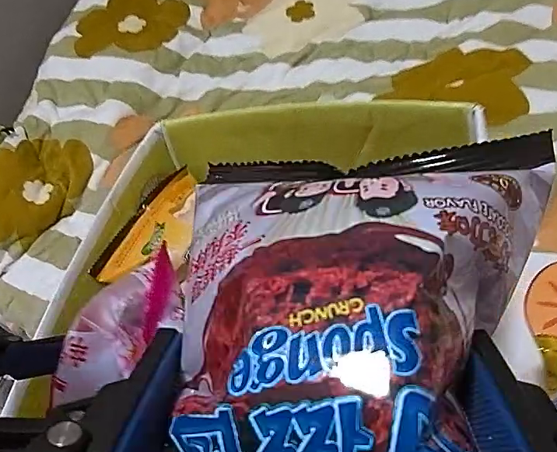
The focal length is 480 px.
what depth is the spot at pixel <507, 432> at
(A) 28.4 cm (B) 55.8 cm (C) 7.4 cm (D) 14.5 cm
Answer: C
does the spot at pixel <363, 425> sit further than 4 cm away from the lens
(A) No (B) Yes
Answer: B
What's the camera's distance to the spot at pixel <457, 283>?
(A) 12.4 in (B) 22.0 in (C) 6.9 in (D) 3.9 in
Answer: D
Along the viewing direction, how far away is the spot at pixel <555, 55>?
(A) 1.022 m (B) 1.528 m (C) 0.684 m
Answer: C
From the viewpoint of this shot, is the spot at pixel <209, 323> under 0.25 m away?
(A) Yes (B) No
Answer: A
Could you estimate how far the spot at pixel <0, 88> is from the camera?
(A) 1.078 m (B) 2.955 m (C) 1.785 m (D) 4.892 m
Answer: A
